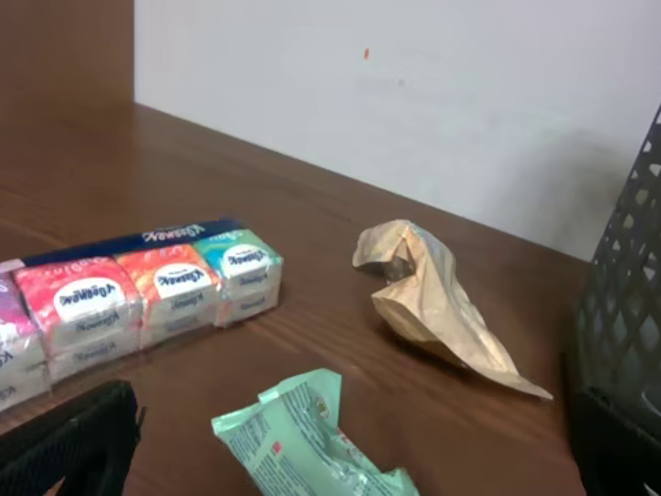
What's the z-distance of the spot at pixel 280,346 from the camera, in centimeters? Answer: 34.3
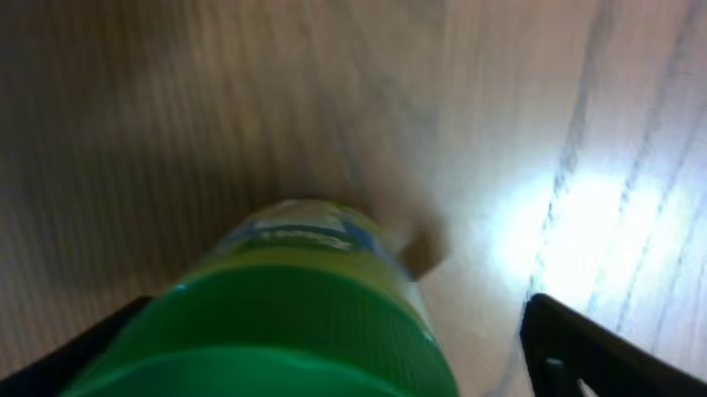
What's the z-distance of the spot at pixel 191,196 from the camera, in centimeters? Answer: 12.0
